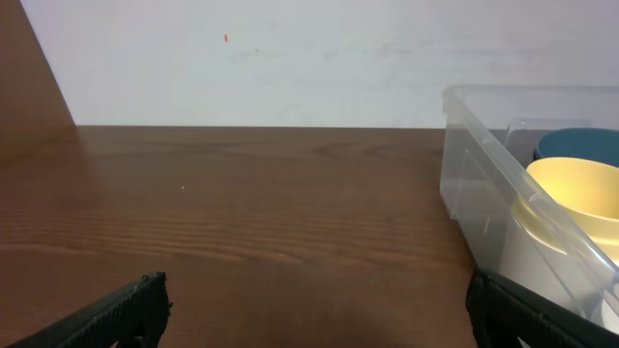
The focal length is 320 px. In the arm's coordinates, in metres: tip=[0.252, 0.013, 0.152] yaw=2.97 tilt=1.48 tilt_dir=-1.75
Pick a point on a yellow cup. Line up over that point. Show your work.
Yellow cup: at (578, 182)
Going straight down, the gripper lands: below the picture
Gap right in the picture ≈ 0.206 m
Gap up in the picture ≈ 0.136 m
Picture right, in the arm's axes = (cos(yaw), sin(yaw)) = (cos(2.97), sin(2.97)) = (-0.985, 0.171)
Picture up, in the arm's axes = (-sin(yaw), cos(yaw)) = (-0.171, -0.985)
Move = gap right * picture right + gap up * picture up = 0.206 * (-0.985, 0.171) + 0.136 * (-0.171, -0.985) = (-0.226, -0.099) m
Goal = tip + move = (0.252, 0.013) + (-0.226, -0.099) = (0.026, -0.086) m
Distance to move = sqrt((-0.226)^2 + (-0.099)^2) = 0.247 m
Lined up before moving (within 0.02 m)? 0.247 >= 0.02, so no
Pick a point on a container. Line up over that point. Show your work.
Container: at (501, 117)
Going straight down, the gripper lands: below the picture
Gap right in the picture ≈ 0.230 m
Gap up in the picture ≈ 0.293 m
Picture right, in the arm's axes = (cos(yaw), sin(yaw)) = (cos(2.97), sin(2.97)) = (-0.985, 0.171)
Picture up, in the arm's axes = (-sin(yaw), cos(yaw)) = (-0.171, -0.985)
Move = gap right * picture right + gap up * picture up = 0.230 * (-0.985, 0.171) + 0.293 * (-0.171, -0.985) = (-0.277, -0.249) m
Goal = tip + move = (0.252, 0.013) + (-0.277, -0.249) = (-0.025, -0.236) m
Distance to move = sqrt((-0.277)^2 + (-0.249)^2) = 0.372 m
Lined up before moving (within 0.02 m)? 0.372 >= 0.02, so no
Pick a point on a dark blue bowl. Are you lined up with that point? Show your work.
Dark blue bowl: at (590, 144)
Going straight down, the gripper lands: below the picture
Gap right in the picture ≈ 0.319 m
Gap up in the picture ≈ 0.256 m
Picture right, in the arm's axes = (cos(yaw), sin(yaw)) = (cos(2.97), sin(2.97)) = (-0.985, 0.171)
Picture up, in the arm's axes = (-sin(yaw), cos(yaw)) = (-0.171, -0.985)
Move = gap right * picture right + gap up * picture up = 0.319 * (-0.985, 0.171) + 0.256 * (-0.171, -0.985) = (-0.358, -0.198) m
Goal = tip + move = (0.252, 0.013) + (-0.358, -0.198) = (-0.106, -0.185) m
Distance to move = sqrt((-0.358)^2 + (-0.198)^2) = 0.409 m
Lined up (within 0.02 m)? 0.409 >= 0.02, so no
